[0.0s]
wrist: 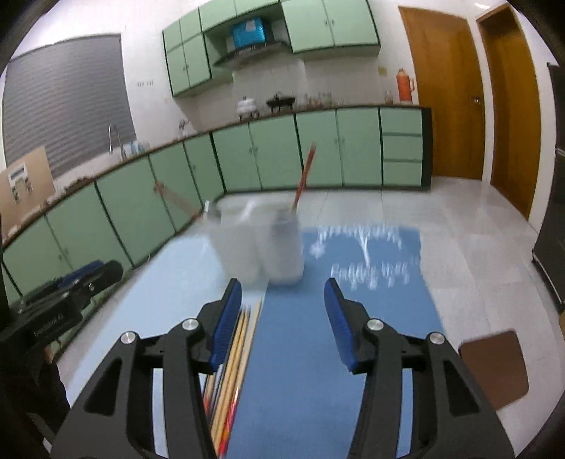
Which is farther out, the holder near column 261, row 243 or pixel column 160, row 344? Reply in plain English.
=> The holder near column 261, row 243 lies farther out.
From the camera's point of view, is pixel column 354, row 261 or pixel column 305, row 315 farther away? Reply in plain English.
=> Pixel column 354, row 261, it's more distant.
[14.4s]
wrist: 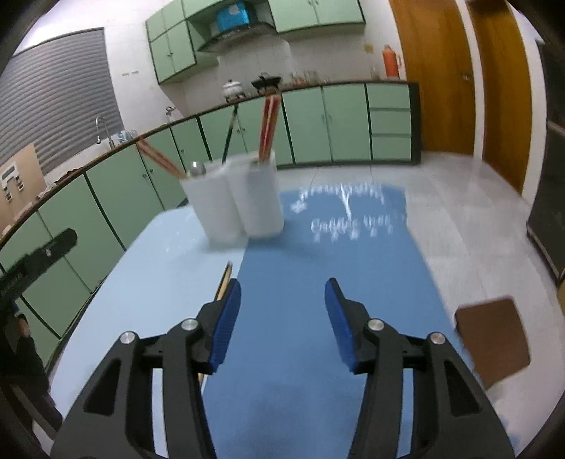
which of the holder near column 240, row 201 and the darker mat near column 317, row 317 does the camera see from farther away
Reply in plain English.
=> The holder is further away.
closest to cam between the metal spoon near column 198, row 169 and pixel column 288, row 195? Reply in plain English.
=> The metal spoon near column 198, row 169, I think.
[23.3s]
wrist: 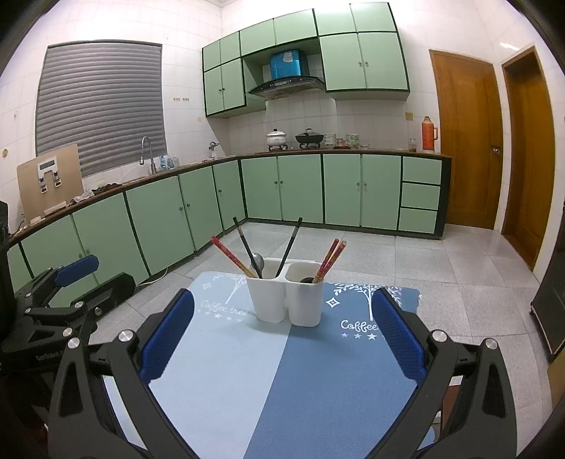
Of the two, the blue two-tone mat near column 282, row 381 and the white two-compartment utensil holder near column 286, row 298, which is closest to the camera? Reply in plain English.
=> The blue two-tone mat, it seems.
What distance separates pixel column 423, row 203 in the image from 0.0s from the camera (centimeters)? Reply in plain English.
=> Looks like 149.8cm.
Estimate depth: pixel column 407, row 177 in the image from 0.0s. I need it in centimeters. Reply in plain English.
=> 165.2cm from the camera.
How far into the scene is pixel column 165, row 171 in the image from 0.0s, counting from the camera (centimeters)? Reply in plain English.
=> About 155.1cm from the camera.
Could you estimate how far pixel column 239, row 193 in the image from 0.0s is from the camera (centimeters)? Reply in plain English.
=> Pixel column 239, row 193 in the image from 0.0s sits about 235.6cm away.
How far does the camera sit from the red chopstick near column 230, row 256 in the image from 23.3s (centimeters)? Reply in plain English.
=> Maybe 38.6cm.
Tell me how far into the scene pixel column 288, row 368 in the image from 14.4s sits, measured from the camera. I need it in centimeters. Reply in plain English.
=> 17.3cm from the camera.
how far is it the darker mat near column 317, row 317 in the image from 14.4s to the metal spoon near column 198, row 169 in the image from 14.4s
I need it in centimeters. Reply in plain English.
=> ~29.8cm
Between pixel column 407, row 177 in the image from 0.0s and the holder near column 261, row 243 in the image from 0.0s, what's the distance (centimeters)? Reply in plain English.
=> Best guess: 181.4cm.
